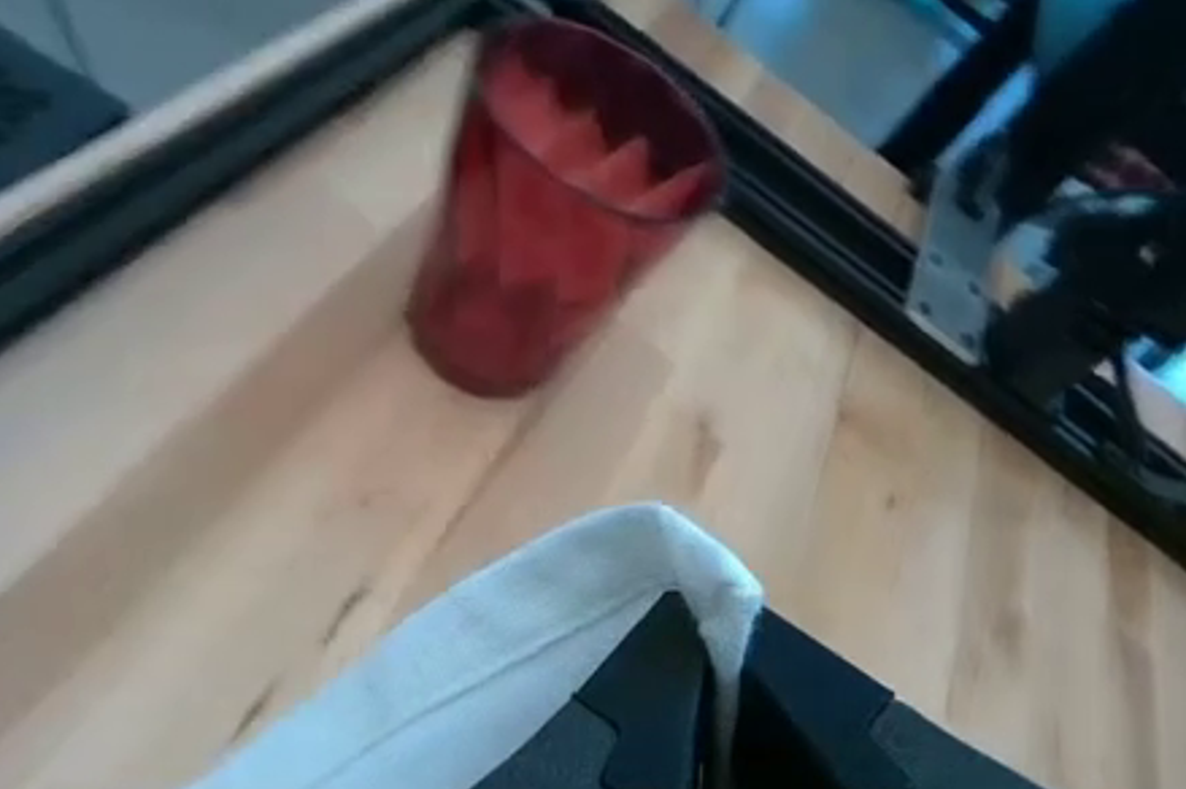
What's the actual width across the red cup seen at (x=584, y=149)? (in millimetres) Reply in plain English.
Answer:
The red cup seen at (x=584, y=149) is roughly 73mm across.
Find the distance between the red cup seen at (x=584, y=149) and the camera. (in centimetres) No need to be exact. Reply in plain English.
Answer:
The red cup seen at (x=584, y=149) lies at roughly 31cm from the camera.
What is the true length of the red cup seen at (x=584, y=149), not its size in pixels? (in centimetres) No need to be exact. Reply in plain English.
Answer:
The overall length of the red cup seen at (x=584, y=149) works out to 13cm.
